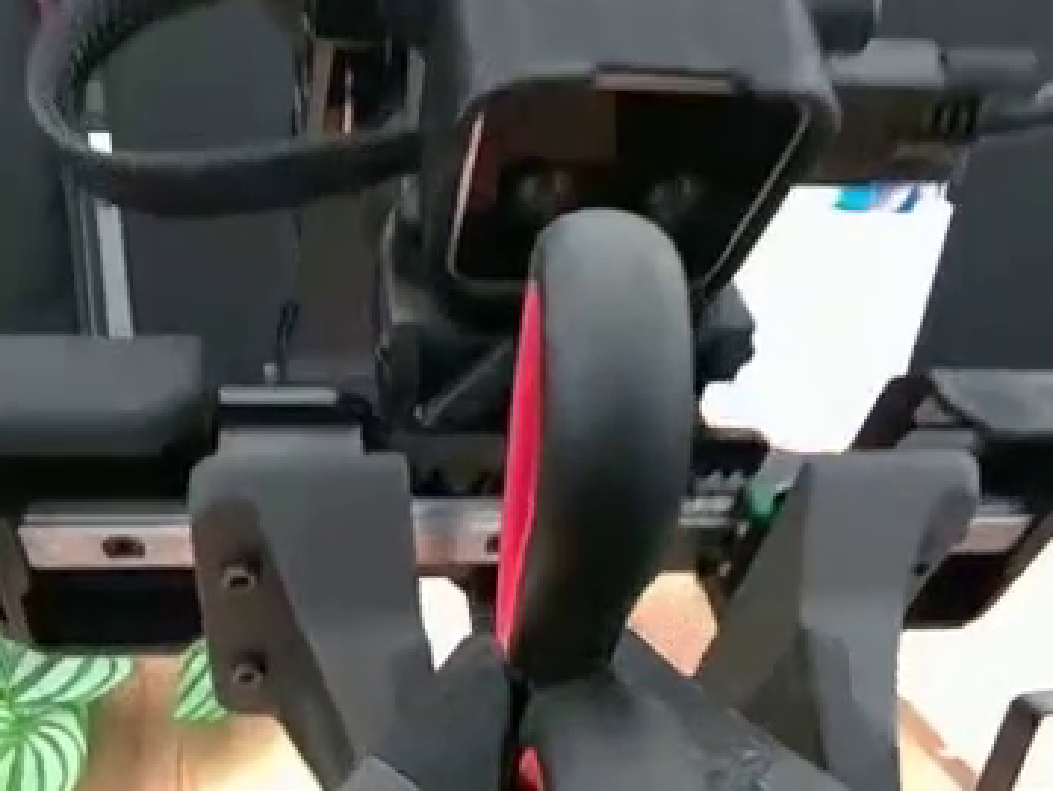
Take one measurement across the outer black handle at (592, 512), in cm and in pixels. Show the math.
Physical size ≈ 3.9 cm
Edges: (576, 675), (623, 214)
Size in pixels = √((623 − 576)² + (675 − 214)²) = 463 px
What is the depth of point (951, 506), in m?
0.143
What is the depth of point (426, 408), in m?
0.153
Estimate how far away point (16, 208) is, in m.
1.306
